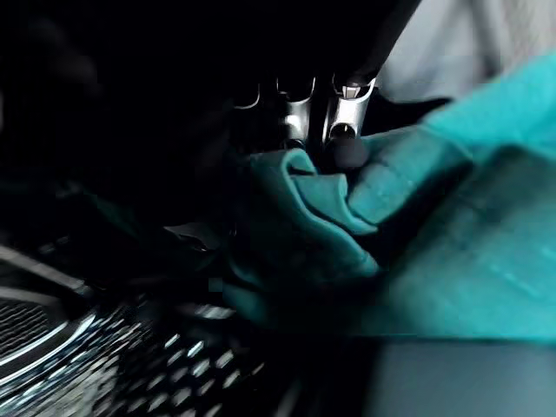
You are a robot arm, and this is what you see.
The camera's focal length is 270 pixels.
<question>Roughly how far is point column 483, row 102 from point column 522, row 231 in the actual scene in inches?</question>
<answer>1.5 in.</answer>
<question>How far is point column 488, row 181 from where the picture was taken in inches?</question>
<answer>2.4 in.</answer>
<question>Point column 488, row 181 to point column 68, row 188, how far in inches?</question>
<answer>4.5 in.</answer>
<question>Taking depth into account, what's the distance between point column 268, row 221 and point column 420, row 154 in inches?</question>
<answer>1.5 in.</answer>
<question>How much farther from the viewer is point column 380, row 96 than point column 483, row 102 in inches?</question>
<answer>1.4 in.</answer>
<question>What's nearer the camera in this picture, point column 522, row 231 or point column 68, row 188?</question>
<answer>Point column 522, row 231.</answer>
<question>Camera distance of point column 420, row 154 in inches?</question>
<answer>2.4 in.</answer>
